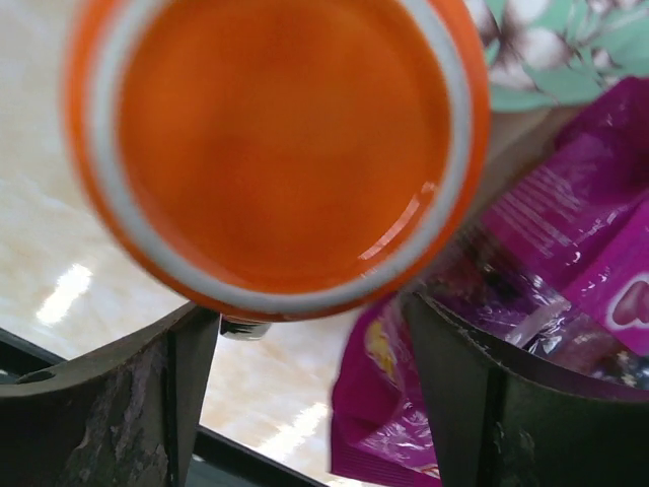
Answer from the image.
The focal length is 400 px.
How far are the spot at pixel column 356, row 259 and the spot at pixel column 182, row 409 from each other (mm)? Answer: around 65 mm
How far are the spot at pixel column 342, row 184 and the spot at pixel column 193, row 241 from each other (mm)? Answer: around 33 mm
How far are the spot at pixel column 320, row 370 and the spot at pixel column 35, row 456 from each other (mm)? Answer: around 162 mm
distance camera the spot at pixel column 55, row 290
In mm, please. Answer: around 174 mm
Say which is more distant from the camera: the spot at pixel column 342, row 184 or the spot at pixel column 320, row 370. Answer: the spot at pixel column 320, row 370
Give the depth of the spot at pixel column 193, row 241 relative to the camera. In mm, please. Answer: around 83 mm
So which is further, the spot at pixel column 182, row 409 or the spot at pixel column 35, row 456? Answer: the spot at pixel column 182, row 409
